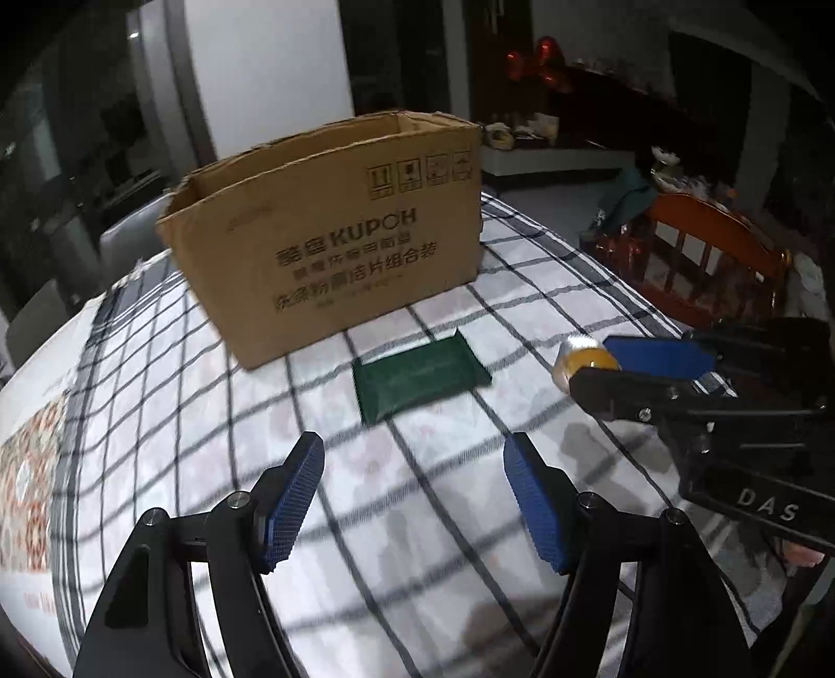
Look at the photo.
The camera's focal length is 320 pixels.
(1) what is distance between the open brown cardboard box near [334, 234] and the cup near [584, 359]
A. 9.2 centimetres
B. 17.0 centimetres
C. 4.9 centimetres
Solution: B. 17.0 centimetres
(2) How far is the open brown cardboard box near [334, 234] from me, looking through this camera?
A. 9.8 centimetres
B. 20.1 centimetres
Solution: B. 20.1 centimetres
(3) the cup near [584, 359] vs the flat dark green snack packet near [420, 377], which is further away
A. the cup
B. the flat dark green snack packet
Solution: B. the flat dark green snack packet
(4) Actual length of the flat dark green snack packet near [420, 377], please.
A. 5.7 centimetres
B. 13.9 centimetres
C. 8.9 centimetres
D. 3.6 centimetres
Solution: C. 8.9 centimetres
